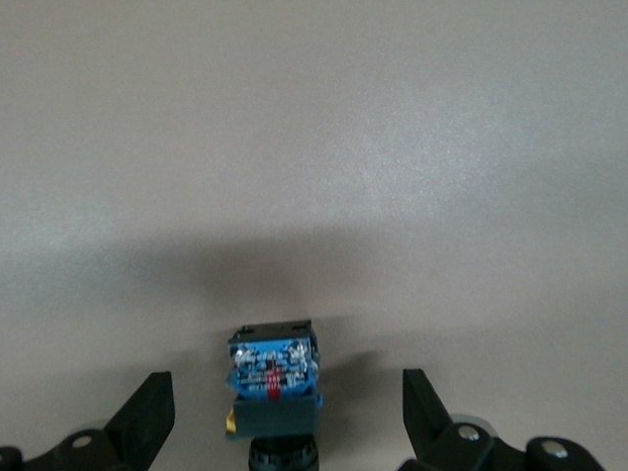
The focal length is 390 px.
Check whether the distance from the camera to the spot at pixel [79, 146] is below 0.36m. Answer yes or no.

yes

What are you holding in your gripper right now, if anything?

You aren't holding anything.

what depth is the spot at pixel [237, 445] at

about 0.176m

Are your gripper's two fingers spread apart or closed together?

Spread apart

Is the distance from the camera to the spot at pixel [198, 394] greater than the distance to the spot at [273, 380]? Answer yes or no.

yes

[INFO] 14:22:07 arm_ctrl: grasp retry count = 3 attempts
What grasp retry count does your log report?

3 attempts

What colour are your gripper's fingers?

Black

